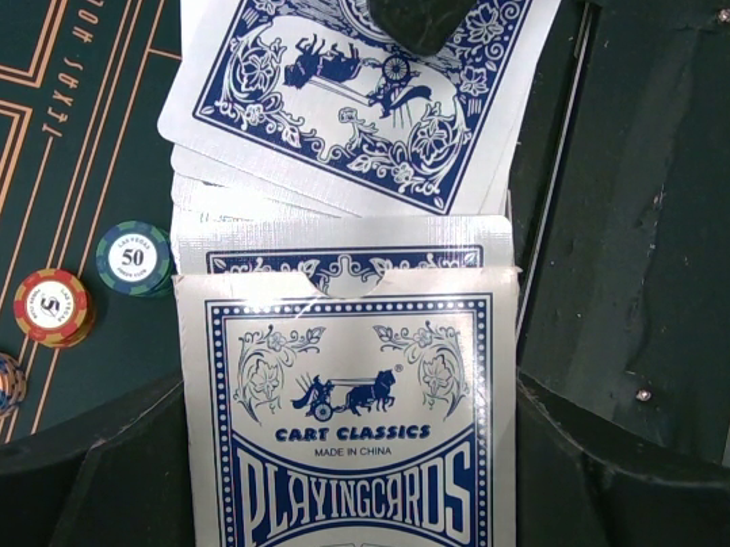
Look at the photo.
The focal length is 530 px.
Question: What depth would a depth sensor at the camera report for the point at (558, 192)?
(a) 9 inches
(b) 13 inches
Answer: (b) 13 inches

Question: Depth estimate for the point at (301, 210), please.
(a) 4 inches
(b) 9 inches
Answer: (a) 4 inches

Question: Quick one: depth of the point at (130, 104)?
(a) 7 inches
(b) 13 inches
Answer: (b) 13 inches

Question: Tell me the distance from the camera to the point at (602, 198).
(a) 13 inches
(b) 6 inches
(c) 3 inches
Answer: (a) 13 inches

Question: What distance separates the point at (355, 217) from the camera?
(a) 4 inches
(b) 2 inches
Answer: (a) 4 inches

Question: The point at (224, 400) nearer to the lens than the point at (635, 322)?
(a) Yes
(b) No
Answer: (a) Yes

